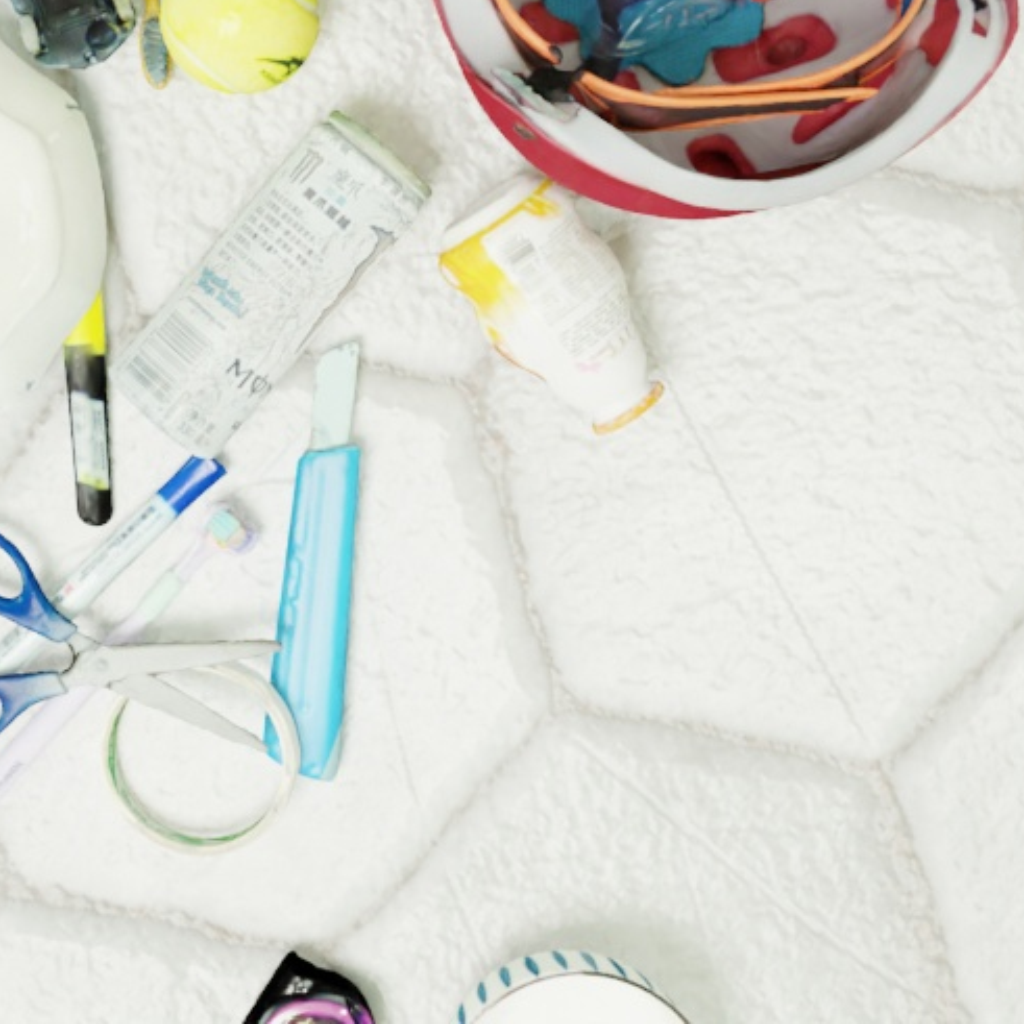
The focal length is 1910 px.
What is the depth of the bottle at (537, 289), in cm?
79.2
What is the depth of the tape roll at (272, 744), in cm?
81.1
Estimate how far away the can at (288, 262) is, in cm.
79.1
